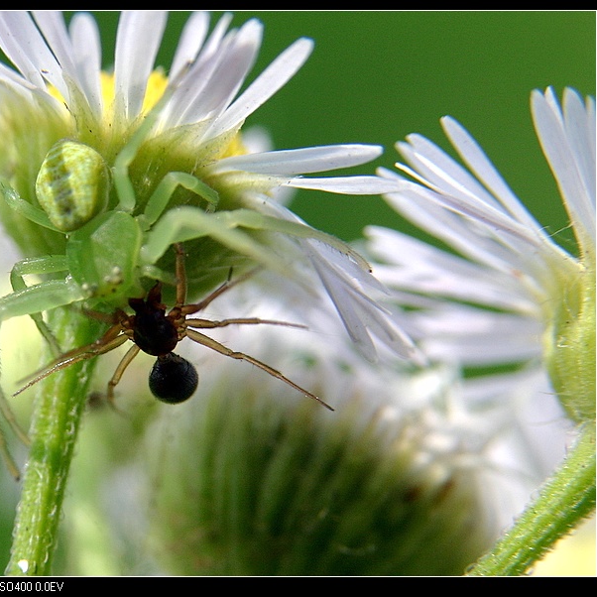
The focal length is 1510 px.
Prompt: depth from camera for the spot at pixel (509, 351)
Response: ~5.7 centimetres

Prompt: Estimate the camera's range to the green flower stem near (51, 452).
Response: ~4.5 centimetres

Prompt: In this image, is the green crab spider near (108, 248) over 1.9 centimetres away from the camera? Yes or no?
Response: yes

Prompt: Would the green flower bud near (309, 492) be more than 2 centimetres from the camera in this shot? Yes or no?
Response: yes

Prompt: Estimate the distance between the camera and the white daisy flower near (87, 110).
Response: ~4.6 centimetres

